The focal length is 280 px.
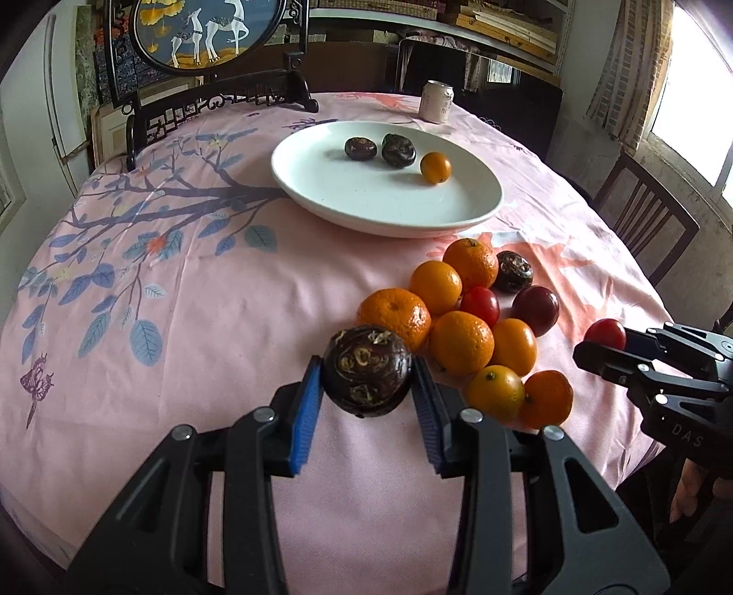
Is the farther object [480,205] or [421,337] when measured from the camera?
[480,205]

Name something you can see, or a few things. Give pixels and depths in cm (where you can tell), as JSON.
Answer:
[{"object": "white plate", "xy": [347, 201], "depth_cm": 26.4}, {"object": "dark brown water chestnut", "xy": [367, 370]}]

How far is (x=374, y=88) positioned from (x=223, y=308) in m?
1.227

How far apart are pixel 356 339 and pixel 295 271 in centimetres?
11.2

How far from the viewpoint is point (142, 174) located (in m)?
0.304

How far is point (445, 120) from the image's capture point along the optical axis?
50.0 cm

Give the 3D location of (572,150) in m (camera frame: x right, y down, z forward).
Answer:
(1.171, -0.796, 1.127)

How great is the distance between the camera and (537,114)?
1.081 metres

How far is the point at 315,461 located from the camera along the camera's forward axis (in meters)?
0.126

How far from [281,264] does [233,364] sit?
8.8 cm

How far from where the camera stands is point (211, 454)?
2.44 inches

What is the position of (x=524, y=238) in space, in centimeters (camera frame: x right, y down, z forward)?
(16.7, -5.5, 26.0)

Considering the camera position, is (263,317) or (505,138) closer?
(263,317)

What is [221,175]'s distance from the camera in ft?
0.954

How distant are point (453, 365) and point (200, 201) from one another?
0.289 m

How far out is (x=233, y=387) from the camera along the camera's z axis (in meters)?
0.147

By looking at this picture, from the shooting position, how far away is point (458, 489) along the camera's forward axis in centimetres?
11.9

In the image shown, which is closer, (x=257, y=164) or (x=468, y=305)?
(x=468, y=305)
